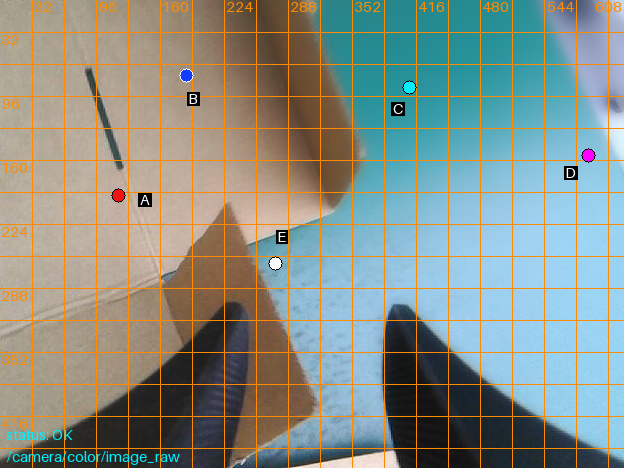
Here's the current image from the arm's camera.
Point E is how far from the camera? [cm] 27
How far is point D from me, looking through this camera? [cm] 38
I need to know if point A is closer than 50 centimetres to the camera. Yes.
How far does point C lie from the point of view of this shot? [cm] 34
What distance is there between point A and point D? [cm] 34
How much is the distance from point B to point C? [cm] 15
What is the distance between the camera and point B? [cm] 28
